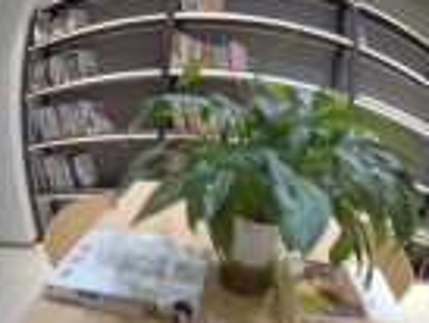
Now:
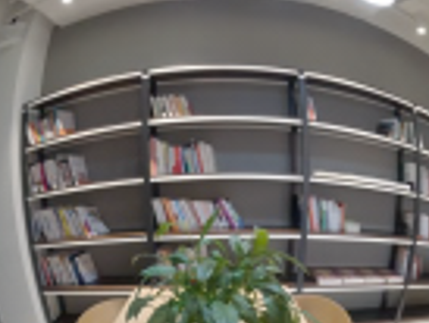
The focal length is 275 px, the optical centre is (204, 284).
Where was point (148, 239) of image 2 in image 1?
[160, 136]
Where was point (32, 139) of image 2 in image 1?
[39, 37]
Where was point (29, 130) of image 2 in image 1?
[37, 30]
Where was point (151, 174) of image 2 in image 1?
[172, 65]
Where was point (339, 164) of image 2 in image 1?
[384, 98]
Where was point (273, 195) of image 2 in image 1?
hidden
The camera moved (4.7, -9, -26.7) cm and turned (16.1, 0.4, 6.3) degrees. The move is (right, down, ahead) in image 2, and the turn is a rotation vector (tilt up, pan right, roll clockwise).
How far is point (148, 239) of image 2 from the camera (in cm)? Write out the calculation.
Match in image 1: (160, 136)
Lens distortion: too large to triangulate
Depth by eye ≈ 184.9 cm
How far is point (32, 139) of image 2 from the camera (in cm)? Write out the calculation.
Match in image 1: (39, 37)
Lens distortion: too large to triangulate
Depth by eye ≈ 163.1 cm
